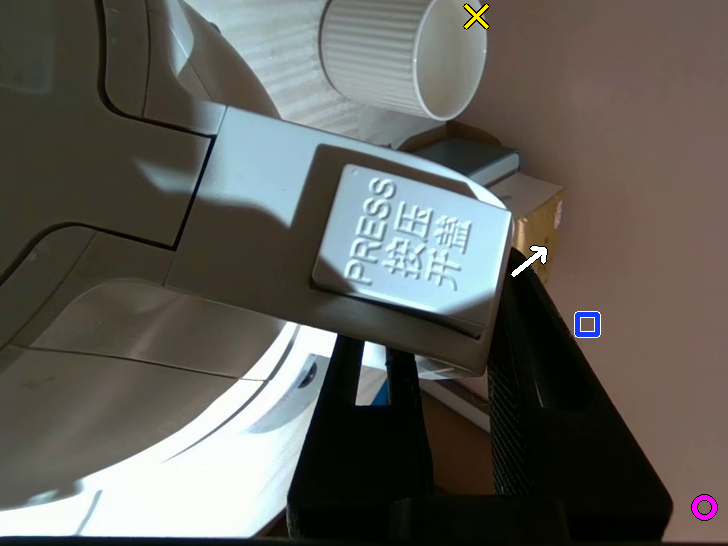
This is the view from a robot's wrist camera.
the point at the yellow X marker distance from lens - 37.1 centimeters
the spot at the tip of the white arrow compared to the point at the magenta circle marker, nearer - The spot at the tip of the white arrow
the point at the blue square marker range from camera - 61.7 centimeters
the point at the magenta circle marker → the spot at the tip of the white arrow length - 51.1 centimeters
